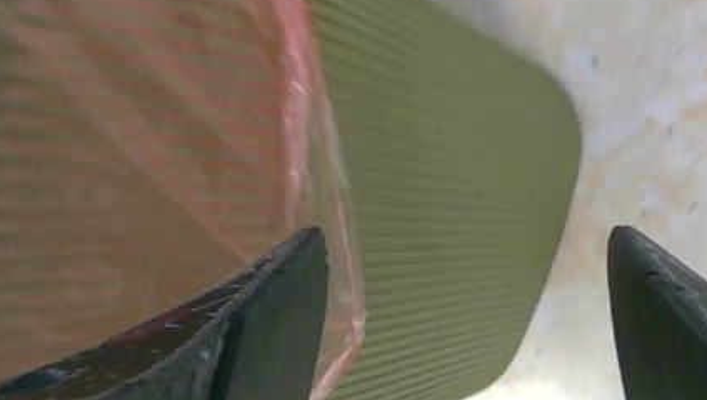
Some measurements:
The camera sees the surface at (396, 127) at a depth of 0.24 meters.
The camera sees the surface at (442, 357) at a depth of 0.32 meters.
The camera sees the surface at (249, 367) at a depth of 0.10 meters.
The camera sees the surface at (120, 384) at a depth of 0.08 meters.
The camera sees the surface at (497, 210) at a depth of 0.31 meters.
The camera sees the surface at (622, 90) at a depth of 0.35 meters.
